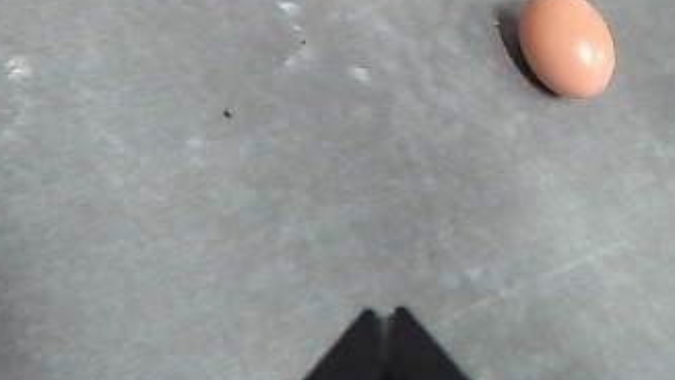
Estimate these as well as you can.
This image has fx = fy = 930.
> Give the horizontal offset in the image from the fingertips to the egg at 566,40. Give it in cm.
Right: 8.8 cm
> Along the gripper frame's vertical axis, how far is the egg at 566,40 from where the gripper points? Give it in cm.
Down: 6.1 cm
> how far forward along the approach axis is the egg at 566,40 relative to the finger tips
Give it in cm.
About 34.6 cm
